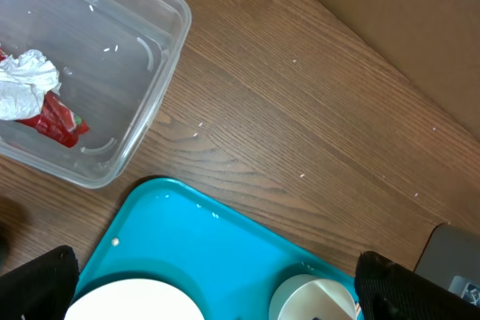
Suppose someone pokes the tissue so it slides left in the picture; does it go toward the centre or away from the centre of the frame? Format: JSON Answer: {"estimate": "away from the centre"}
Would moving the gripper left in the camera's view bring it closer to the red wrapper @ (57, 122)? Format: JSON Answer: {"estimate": "yes"}
